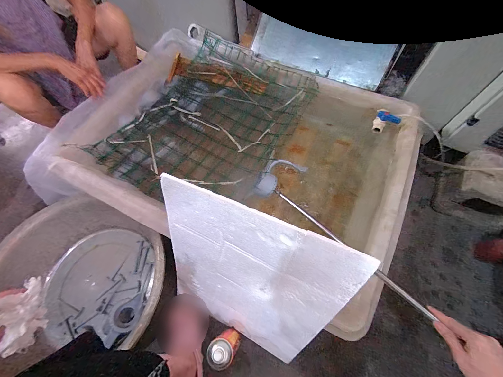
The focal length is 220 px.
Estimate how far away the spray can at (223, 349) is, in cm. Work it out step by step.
Opposite edges: (232, 328), (213, 369)
True size: about 12.6 cm
Apparent size = sqrt((232 - 213)^2 + (369 - 328)^2) = 45 px
Distance from the camera = focal length * true size / apparent size = 220 * 12.6 / 45 = 61.6 cm
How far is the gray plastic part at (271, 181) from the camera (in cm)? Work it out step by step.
Opposite edges: (255, 193), (298, 165)
True size: about 17.3 cm
Apparent size = sqrt((298 - 255)^2 + (193 - 165)^2) = 51 px
Distance from the camera = focal length * true size / apparent size = 220 * 17.3 / 51 = 74.6 cm
